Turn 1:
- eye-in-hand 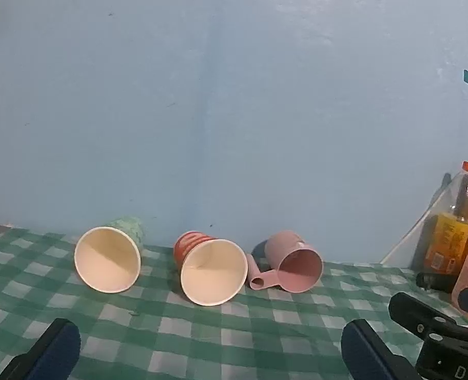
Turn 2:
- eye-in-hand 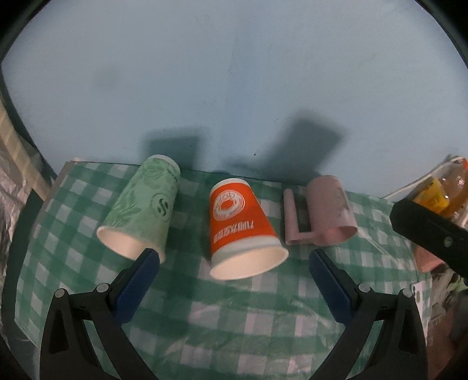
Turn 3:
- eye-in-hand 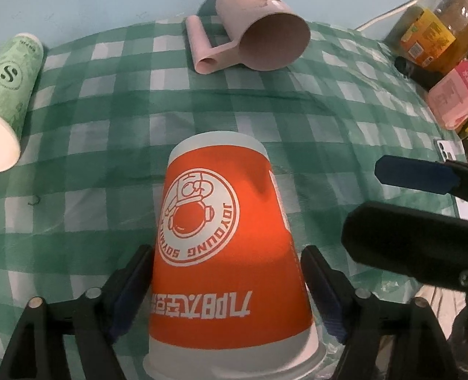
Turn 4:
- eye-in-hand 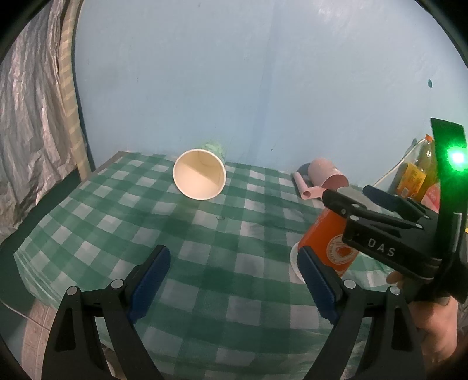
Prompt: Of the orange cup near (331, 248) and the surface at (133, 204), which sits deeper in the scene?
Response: The surface at (133, 204), I'd say.

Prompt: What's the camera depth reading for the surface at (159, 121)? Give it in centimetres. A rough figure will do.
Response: It's roughly 39 cm from the lens.

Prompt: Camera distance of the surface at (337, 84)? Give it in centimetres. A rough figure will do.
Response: Roughly 31 cm.

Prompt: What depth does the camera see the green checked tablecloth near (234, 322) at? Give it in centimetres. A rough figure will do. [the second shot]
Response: Close to 18 cm.

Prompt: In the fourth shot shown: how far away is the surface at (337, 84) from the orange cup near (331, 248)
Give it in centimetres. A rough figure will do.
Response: Best guess: 38 cm.

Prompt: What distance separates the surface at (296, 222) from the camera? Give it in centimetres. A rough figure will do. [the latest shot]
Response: I'd say 29 cm.

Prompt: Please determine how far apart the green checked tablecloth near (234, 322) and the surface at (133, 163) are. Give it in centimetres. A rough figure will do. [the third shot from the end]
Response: I'd say 31 cm.

